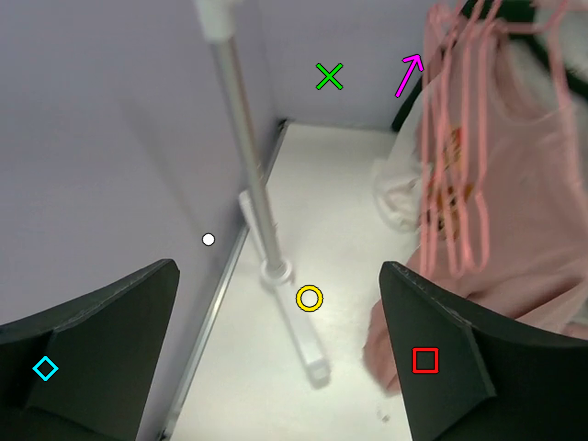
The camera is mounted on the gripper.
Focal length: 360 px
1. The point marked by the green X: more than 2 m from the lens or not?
No
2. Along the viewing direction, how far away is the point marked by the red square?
0.100 m
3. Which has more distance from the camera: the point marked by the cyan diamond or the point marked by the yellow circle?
The point marked by the yellow circle
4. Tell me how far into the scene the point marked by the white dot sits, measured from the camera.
0.603 m
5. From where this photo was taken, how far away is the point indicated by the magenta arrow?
0.653 m
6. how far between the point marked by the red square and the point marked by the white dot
0.532 m
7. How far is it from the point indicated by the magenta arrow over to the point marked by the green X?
0.177 m
